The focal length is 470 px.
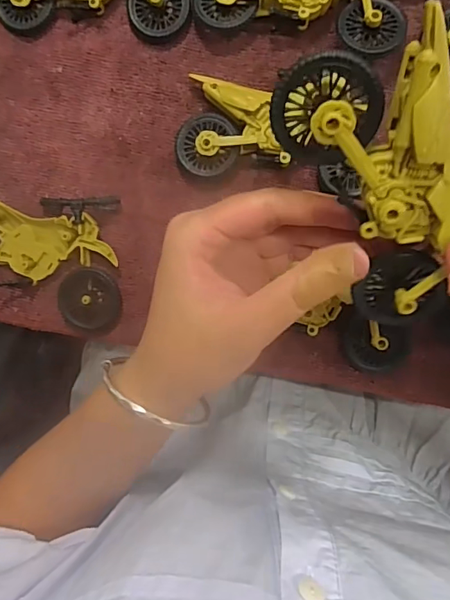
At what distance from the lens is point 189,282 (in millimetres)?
199

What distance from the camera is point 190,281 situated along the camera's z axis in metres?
0.199

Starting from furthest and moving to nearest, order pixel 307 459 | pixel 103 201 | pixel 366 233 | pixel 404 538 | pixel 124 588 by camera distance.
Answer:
pixel 307 459 > pixel 103 201 > pixel 404 538 > pixel 124 588 > pixel 366 233

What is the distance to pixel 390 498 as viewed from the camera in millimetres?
314

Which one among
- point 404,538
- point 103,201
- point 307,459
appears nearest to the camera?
point 404,538

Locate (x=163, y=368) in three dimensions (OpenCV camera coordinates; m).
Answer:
(-0.027, 0.029, 0.208)

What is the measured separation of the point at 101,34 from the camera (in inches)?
10.85

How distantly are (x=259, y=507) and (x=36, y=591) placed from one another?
11.0 centimetres

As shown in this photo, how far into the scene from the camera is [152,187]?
0.286 meters

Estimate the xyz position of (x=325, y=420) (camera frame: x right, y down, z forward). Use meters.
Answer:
(0.075, 0.089, 0.366)

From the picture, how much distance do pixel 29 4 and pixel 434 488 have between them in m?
0.432

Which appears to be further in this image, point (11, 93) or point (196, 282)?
point (11, 93)

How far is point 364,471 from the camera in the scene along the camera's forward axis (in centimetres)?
33.4

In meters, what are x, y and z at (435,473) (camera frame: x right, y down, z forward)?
(0.160, 0.131, 0.378)

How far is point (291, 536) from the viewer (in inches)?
8.86

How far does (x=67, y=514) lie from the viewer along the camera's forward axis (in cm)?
26.7

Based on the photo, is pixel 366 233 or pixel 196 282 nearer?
pixel 366 233

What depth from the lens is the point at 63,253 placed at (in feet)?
0.936

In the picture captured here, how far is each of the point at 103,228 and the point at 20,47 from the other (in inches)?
4.84

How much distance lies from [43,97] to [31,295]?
4.88 inches

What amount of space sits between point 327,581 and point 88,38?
0.311m
